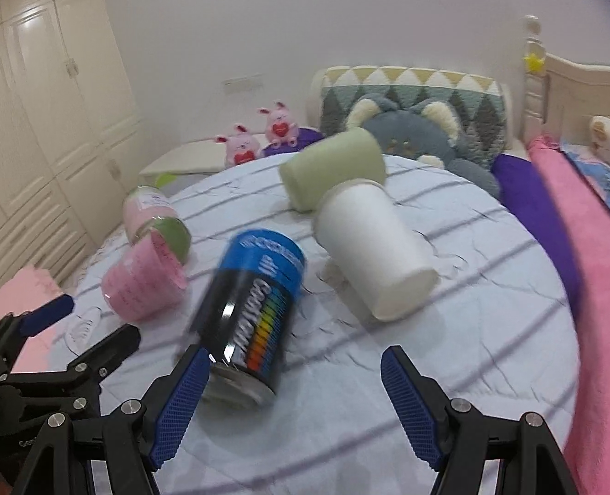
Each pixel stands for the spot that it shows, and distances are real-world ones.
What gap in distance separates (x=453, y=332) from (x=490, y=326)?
32 mm

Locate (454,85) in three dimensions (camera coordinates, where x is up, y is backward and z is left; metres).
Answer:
(0.563, -0.752, -0.508)

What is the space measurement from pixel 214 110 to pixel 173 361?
62.61 inches

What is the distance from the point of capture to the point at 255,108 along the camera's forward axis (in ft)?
4.398

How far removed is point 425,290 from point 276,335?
0.105 m

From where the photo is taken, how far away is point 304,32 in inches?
37.94

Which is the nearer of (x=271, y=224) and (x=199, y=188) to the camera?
(x=271, y=224)

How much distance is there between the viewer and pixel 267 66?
1149 millimetres

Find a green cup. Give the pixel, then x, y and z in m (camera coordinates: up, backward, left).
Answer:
[331,174], at (0.076, -0.288, -0.028)

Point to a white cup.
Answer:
(373, 256)

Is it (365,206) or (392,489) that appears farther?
(365,206)

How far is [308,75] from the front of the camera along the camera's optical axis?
1111 millimetres

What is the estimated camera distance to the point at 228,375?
0.419 ft

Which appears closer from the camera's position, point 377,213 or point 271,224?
point 377,213

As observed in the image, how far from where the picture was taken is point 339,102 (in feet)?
3.068

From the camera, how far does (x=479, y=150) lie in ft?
2.473

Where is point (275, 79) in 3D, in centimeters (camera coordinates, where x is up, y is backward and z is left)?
(81.1, -118.2, 13.0)

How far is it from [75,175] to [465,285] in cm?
199.9

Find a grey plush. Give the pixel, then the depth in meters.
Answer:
(409, 132), 0.757 meters

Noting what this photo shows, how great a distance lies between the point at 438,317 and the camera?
0.614 ft
